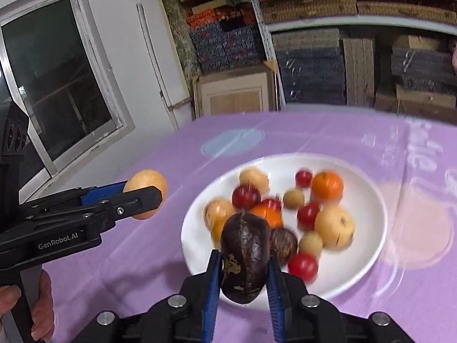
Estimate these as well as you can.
A lid slides in horizontally and hides the large tan round fruit @ <147, 178> only after hiding the cherry tomato @ <246, 195>. From which side of the image does it enter: left or right?
Answer:
right
Suppose the red tomato @ <301, 265> and the cherry tomato @ <246, 195> traded spots. Would the red tomato @ <301, 265> then be farther from the camera than the cherry tomato @ <246, 195>?
Answer:
yes
To drag the red tomato @ <301, 265> away from the centre of the photo, which way should it be pulled, left or right?
Answer:
right
To correct an aim that landed on the large tan round fruit @ <147, 178> when the dark brown wrinkled fruit @ <244, 238> was the target, which way in the image should it move, right or left?
Answer:
right
Scanning upward from the bottom edge of the image, which of the cherry tomato @ <246, 195> or the red tomato @ <301, 265> do you hit last?
Answer:
the cherry tomato
If the gripper always grabs whichever remaining object is closest to the camera, would it grab the red tomato @ <301, 265> later than the dark brown wrinkled fruit @ <244, 238>?
Answer:
yes
